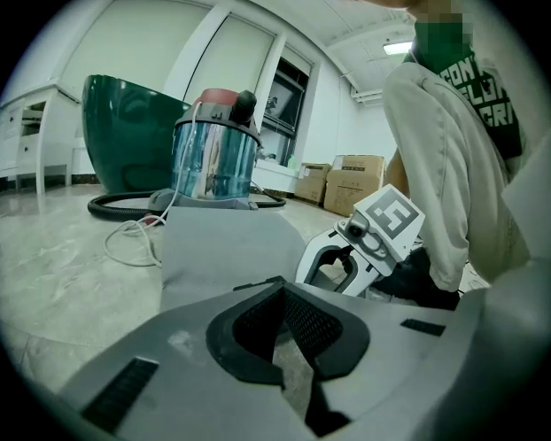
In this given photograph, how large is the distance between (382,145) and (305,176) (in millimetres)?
1911

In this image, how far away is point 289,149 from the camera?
201.2 cm

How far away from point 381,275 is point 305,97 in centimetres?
262.9

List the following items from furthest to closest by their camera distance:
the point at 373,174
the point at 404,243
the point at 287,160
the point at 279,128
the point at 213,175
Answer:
1. the point at 287,160
2. the point at 279,128
3. the point at 373,174
4. the point at 213,175
5. the point at 404,243

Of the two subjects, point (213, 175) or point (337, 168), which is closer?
point (213, 175)

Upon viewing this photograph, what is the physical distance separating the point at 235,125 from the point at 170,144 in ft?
1.695

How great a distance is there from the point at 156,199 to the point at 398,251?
500 millimetres

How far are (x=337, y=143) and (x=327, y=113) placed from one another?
58.0 cm

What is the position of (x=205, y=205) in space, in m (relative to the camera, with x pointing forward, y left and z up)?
(0.358, 0.201, 0.044)

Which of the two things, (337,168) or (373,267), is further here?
(337,168)

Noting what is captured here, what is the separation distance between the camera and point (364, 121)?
2.167m

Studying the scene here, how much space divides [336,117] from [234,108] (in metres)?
2.556

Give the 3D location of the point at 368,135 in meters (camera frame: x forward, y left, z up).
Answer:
(2.143, -1.927, 1.781)

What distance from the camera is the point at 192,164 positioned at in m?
0.324

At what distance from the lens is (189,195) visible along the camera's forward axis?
344mm

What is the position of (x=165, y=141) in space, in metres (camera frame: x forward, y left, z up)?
(0.524, 0.576, 0.409)

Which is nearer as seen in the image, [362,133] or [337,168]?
[337,168]

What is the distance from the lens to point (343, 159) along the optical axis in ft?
4.179

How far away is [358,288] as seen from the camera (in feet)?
0.446

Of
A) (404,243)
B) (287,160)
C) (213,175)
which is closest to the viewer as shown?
(404,243)

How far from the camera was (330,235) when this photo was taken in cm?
18.5

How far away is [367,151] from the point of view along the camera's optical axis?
7.276ft

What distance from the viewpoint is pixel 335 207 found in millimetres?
1355
